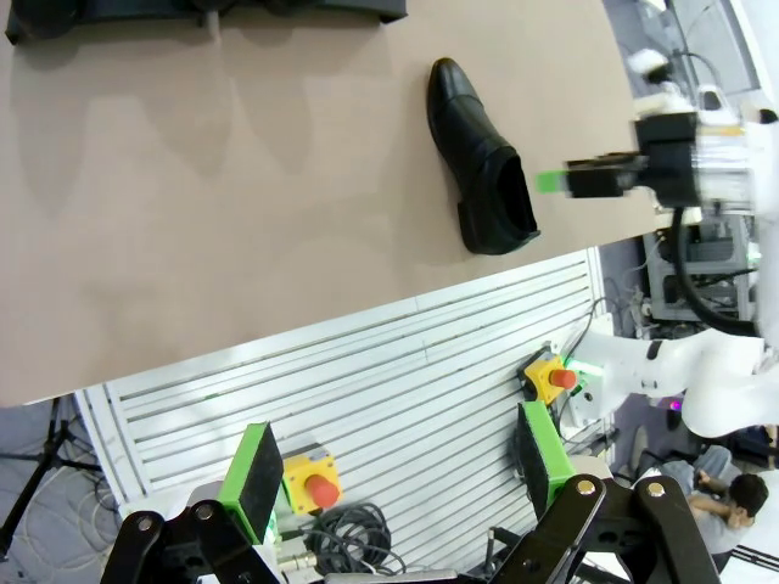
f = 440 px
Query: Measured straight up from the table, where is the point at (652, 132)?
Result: Approx. 289 mm
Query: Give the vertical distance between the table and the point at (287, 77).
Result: Approx. 0 mm
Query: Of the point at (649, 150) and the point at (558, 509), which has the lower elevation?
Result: The point at (649, 150)
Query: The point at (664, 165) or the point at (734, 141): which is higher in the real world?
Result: The point at (734, 141)
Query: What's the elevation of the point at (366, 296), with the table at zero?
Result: Approx. 0 mm
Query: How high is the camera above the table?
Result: Approx. 459 mm
